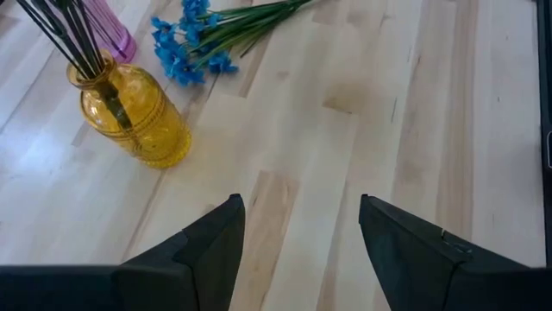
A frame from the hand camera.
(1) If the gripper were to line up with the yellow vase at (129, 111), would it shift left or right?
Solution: left
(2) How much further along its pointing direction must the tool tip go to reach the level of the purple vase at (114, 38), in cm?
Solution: 26.5 centimeters
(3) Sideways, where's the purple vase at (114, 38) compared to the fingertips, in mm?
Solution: 209 millimeters to the left
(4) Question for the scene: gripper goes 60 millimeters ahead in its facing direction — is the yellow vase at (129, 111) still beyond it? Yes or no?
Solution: yes
